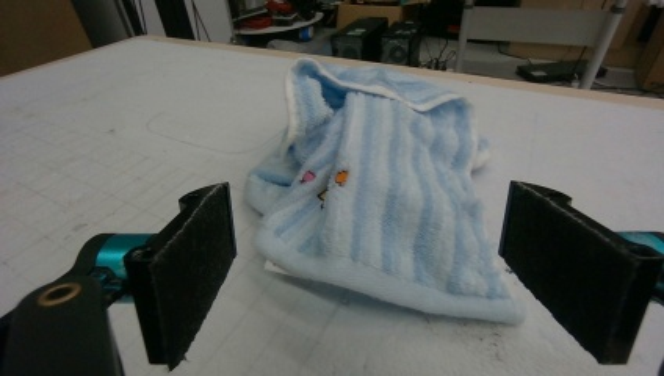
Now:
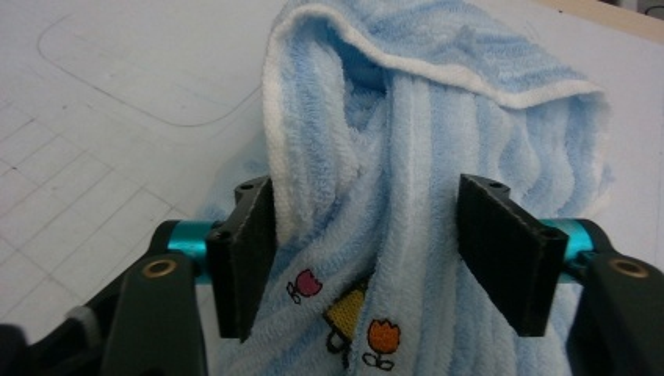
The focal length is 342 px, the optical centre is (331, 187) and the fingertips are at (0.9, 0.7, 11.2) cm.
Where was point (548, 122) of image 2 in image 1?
[444, 119]
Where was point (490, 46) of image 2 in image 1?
[405, 86]
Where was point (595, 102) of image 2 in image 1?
[464, 104]
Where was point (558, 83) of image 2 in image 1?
[441, 96]
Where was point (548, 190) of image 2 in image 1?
[444, 145]
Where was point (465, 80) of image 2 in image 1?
[383, 92]
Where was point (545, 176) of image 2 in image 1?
[440, 137]
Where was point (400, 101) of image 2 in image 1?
[349, 99]
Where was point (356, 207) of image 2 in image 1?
[329, 138]
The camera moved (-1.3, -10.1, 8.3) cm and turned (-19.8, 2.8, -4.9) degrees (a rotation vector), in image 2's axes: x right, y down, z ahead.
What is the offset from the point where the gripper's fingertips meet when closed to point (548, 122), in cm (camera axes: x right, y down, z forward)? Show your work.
Same point in image 1: (444, 119)
Lens distortion: small
Corrected for the turn = (444, 119) rotated by (19.8, -2.8, 4.9) degrees = (451, -5)
Shift in y = -5 - 122 = -127 px
Pixels from centre = -5 - 187 = -192 px
Depth = (focal length · move down - pixels from centre · move ahead) / shift = (342 · (-10.1) - (-192) · 8.3) / (-127) = (-3454.2 - (-1593.6)) / (-127) = -1860.6 / (-127) = 14.7 cm
Right of the camera = (x - centre x) · depth / focal length = (548 - 331) · 14.7 / 342 = 9.3 cm
Down from the camera = (y - centre y) · depth / focal length = (122 - 187) · 14.7 / 342 = -2.8 cm
From the fingertips = (right, down, depth) - fingertips = (9.3, -2.8, 14.7) - (0.9, 0.7, 11.2) = (8.4, -3.5, 3.5) cm
Would closing now pinch that exact spot? no
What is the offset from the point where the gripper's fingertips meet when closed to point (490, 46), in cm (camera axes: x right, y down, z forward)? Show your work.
Same point in image 1: (405, 86)
Lens distortion: small
Corrected for the turn = (405, 86) rotated by (19.8, -2.8, 4.9) degrees = (415, -54)
Shift in y = -54 - 46 = -100 px
Pixels from centre = -54 - 187 = -241 px
Depth = (focal length · move down - pixels from centre · move ahead) / shift = (342 · (-10.1) - (-241) · 8.3) / (-100) = (-3454.2 - (-2000.3)) / (-100) = -1453.9 / (-100) = 14.5 cm
Right of the camera = (x - centre x) · depth / focal length = (490 - 331) · 14.5 / 342 = 6.7 cm
Down from the camera = (y - centre y) · depth / focal length = (46 - 187) · 14.5 / 342 = -6.0 cm
From the fingertips = (right, down, depth) - fingertips = (6.7, -6.0, 14.5) - (0.9, 0.7, 11.2) = (5.8, -6.7, 3.3) cm
Would closing now pinch that exact spot? no
